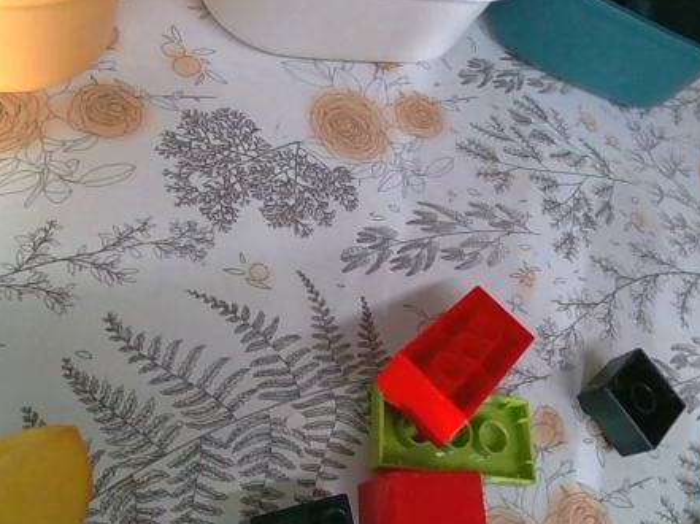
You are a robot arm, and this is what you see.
Operator: Tallying items from right to left across the image, does the small black plastic lego brick at (x=629, y=397) get tallied before the green brick at (x=492, y=446)?
Robot: Yes.
Operator: Poking the small black plastic lego brick at (x=629, y=397) so it drifts toward the green brick at (x=492, y=446): left or right side, as the camera sees it?
Robot: Right.
